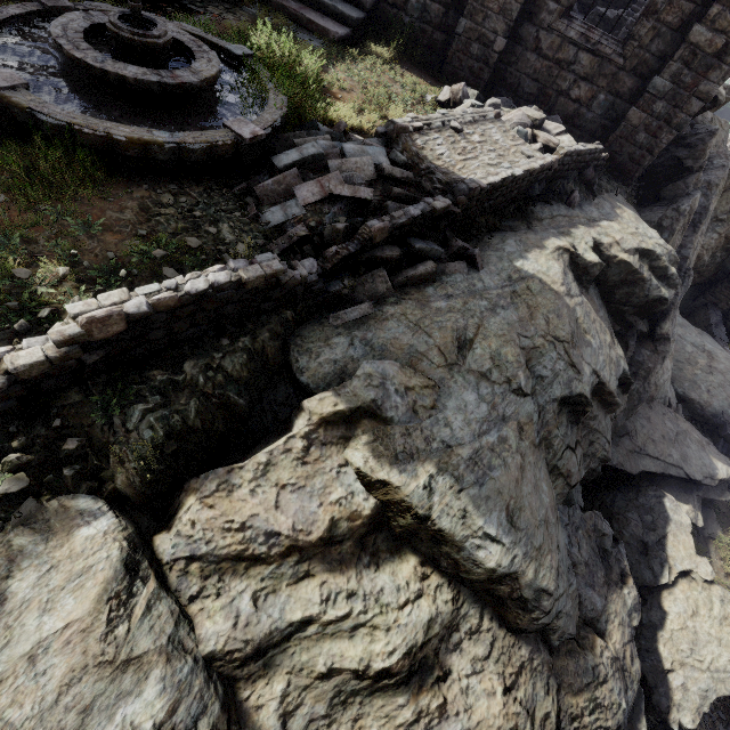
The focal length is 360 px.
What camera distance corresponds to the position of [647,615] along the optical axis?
26.7ft

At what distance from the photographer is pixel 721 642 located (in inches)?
305

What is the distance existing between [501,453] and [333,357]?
231cm

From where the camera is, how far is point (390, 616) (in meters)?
3.64

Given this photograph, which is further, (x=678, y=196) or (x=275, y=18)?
(x=678, y=196)

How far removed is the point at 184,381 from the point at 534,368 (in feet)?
15.6

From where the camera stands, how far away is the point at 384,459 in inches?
148

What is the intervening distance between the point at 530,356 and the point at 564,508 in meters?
2.49

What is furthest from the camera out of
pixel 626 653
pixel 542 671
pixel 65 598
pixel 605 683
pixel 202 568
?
pixel 626 653

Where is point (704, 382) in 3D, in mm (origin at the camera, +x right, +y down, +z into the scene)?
(15049, 784, 16188)

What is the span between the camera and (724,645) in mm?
7734

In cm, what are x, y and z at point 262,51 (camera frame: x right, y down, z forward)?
(-199, -609, 710)

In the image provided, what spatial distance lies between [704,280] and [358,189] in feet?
84.4

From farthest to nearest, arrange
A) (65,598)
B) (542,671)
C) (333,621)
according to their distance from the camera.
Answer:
1. (542,671)
2. (333,621)
3. (65,598)

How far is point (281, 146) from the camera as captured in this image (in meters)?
5.75

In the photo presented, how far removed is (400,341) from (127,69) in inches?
199

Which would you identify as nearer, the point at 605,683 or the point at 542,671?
the point at 542,671

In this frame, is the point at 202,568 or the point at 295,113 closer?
the point at 202,568

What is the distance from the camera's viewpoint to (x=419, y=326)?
16.1ft

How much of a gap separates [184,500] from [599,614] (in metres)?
6.24

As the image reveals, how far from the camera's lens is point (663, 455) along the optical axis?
11.2 metres

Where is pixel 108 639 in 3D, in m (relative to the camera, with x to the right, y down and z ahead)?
(-1.79, 1.92, 2.55)

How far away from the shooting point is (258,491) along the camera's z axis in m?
3.41
